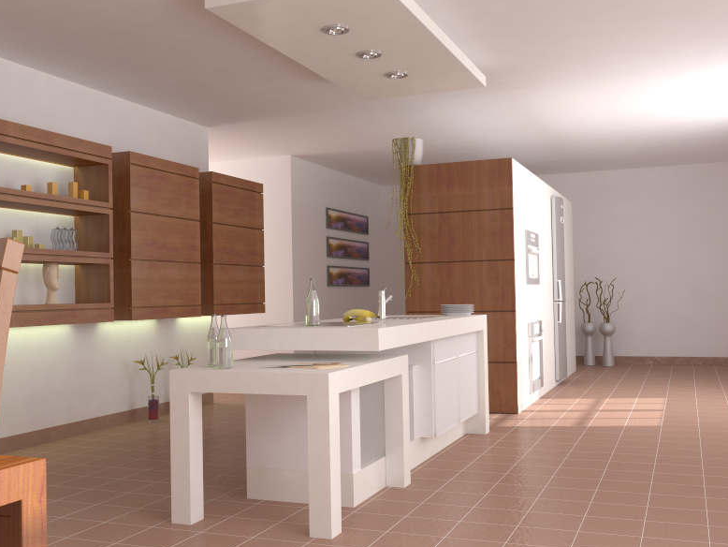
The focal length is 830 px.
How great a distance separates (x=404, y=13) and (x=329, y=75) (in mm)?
1214

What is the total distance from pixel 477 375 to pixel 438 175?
1.88m

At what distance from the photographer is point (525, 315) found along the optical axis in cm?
689

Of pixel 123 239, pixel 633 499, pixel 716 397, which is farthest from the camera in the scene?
pixel 716 397

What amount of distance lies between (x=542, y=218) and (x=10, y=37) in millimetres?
4886

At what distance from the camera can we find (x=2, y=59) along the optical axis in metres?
5.24

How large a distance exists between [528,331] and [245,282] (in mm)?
2489

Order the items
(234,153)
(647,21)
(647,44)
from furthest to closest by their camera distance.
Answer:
(234,153), (647,44), (647,21)

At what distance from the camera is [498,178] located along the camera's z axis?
6.55 metres

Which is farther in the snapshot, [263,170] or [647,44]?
[263,170]

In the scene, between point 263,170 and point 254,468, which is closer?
point 254,468

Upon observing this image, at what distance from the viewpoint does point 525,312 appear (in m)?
6.89

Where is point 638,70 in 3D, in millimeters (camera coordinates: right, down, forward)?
(1946, -1436, 5923)

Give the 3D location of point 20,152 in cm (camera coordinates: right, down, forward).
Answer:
(-213, -75, 510)

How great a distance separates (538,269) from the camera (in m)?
7.50

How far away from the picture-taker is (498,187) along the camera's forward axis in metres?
6.55

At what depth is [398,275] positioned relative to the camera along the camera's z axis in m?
11.8

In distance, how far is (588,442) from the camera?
17.1 feet

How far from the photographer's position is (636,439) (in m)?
5.28

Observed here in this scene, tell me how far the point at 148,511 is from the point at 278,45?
2.58 m

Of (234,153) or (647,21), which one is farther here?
(234,153)

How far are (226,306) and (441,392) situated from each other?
2844 millimetres

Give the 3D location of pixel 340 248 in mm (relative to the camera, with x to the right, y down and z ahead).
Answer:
(-299, -310, 10358)
